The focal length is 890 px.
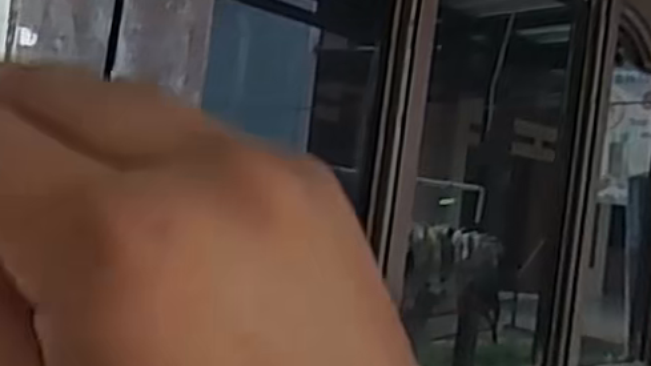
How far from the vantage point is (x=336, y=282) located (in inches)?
6.65

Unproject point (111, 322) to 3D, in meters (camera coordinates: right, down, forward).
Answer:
(-0.035, 0.023, 0.145)

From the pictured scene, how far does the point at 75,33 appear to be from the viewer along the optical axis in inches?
12.72

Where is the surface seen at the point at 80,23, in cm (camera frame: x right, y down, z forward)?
(-9.2, -6.0, 32.4)

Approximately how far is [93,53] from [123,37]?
0.013 meters

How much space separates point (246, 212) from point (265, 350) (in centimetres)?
2.4

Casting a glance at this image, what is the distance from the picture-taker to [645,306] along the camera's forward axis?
734mm

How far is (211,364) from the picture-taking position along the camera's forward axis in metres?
0.149

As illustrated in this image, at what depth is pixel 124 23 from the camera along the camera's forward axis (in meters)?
0.336

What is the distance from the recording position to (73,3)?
322mm

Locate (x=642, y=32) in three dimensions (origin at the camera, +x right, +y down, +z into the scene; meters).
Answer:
(0.233, -0.112, 0.662)

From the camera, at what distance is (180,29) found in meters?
0.356

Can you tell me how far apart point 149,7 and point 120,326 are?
223mm

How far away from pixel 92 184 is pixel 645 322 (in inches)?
26.18

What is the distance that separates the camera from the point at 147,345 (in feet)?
0.474

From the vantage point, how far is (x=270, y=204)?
15.8 cm

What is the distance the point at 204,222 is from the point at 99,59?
0.664 feet
